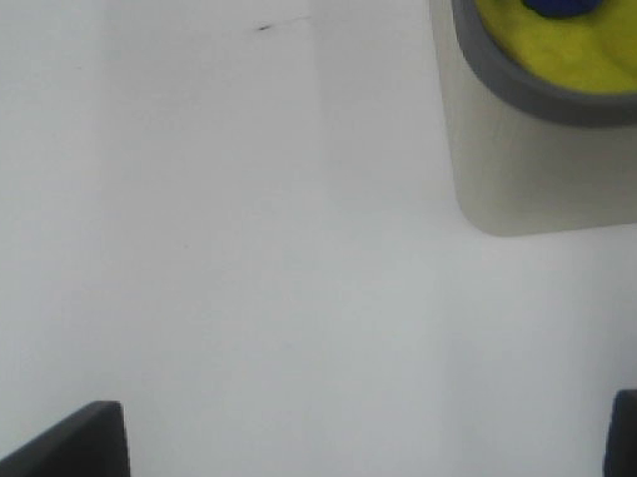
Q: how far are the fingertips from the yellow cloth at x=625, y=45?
approx. 0.350 metres
